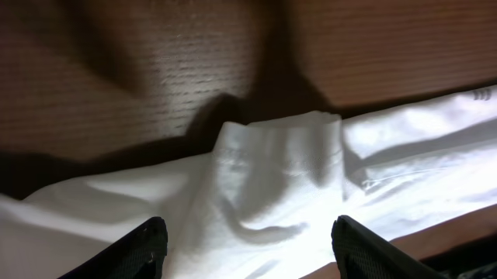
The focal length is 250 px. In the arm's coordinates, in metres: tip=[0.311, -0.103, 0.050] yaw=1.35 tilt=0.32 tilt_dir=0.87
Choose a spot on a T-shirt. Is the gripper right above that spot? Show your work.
T-shirt: at (280, 170)
Where the gripper would land: (227, 166)
Gap right in the picture ≈ 0.028 m
Gap up in the picture ≈ -0.005 m
Picture right, in the arm's axes = (cos(yaw), sin(yaw)) = (cos(1.35), sin(1.35)) = (0.219, 0.976)
Picture up, in the arm's axes = (-sin(yaw), cos(yaw)) = (-0.976, 0.219)
Move = gap right * picture right + gap up * picture up = 0.028 * (0.219, 0.976) + (-0.005) * (-0.976, 0.219) = (0.011, 0.026) m
Goal = tip + move = (0.311, -0.103) + (0.011, 0.026) = (0.322, -0.077) m
Distance to move = sqrt(0.011^2 + 0.026^2) = 0.028 m
Lined up (within 0.02 m)? 0.028 >= 0.02, so no
